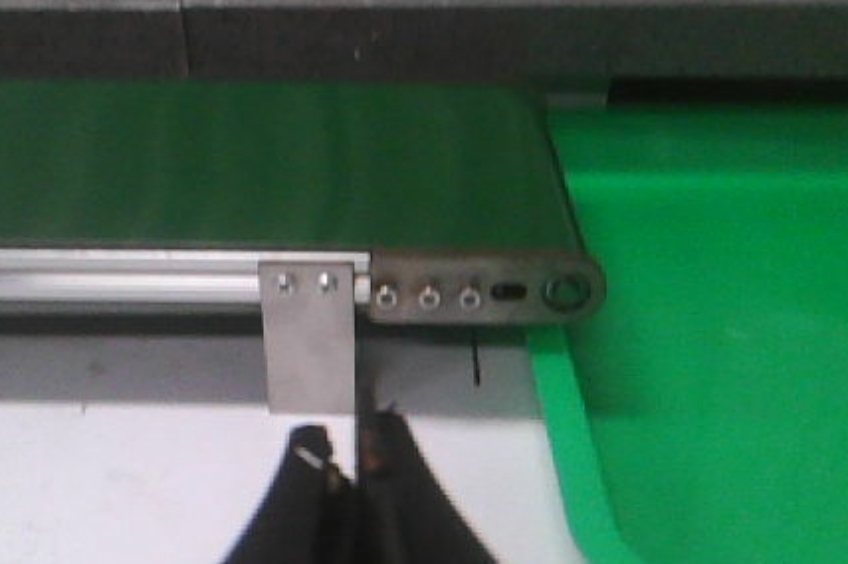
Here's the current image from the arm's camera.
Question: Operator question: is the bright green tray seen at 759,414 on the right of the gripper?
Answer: yes

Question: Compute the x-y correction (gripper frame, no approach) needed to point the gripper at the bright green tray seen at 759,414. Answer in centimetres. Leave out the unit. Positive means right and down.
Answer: 15.3, 12.1

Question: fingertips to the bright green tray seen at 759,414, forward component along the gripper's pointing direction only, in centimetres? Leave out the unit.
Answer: 21.9

